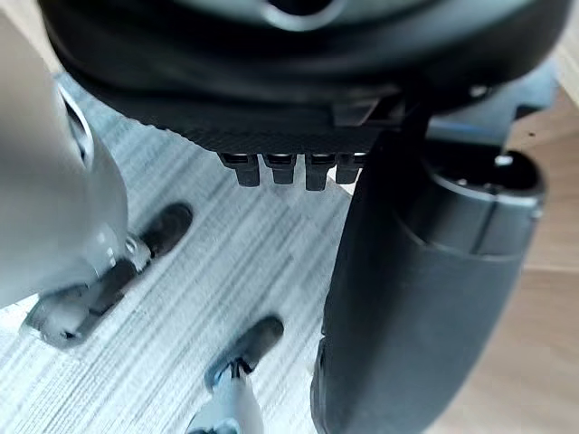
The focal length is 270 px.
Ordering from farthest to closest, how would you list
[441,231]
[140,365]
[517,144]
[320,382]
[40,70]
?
1. [517,144]
2. [140,365]
3. [40,70]
4. [320,382]
5. [441,231]

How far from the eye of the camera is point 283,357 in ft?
1.985

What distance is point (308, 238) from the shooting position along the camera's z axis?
2.082 feet

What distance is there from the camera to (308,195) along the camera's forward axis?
0.639m

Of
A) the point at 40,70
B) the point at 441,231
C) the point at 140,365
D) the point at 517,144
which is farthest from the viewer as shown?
the point at 517,144

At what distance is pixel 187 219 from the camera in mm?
553

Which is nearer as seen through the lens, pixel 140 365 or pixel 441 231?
pixel 441 231

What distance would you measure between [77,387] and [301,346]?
0.431 meters

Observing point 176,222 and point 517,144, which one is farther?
point 517,144

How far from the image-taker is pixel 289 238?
620mm

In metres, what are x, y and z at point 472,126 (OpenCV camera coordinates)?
(0.029, -0.018, 0.047)

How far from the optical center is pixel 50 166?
13.8 cm

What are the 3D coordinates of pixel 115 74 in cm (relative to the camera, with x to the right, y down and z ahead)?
(-3.3, -2.7, 4.7)

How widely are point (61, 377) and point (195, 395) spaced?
0.785ft

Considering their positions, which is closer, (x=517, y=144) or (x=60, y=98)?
(x=60, y=98)

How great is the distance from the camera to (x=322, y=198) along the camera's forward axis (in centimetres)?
64.8

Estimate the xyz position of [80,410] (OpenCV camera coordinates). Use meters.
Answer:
(-0.408, 0.333, 0.490)

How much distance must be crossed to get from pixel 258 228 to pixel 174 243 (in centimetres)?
17.2

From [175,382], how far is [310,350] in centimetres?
28.8

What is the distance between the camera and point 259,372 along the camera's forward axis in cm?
58.8

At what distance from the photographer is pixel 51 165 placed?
0.138 m

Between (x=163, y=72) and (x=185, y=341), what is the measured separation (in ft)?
1.965

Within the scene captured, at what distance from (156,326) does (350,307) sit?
58.4cm
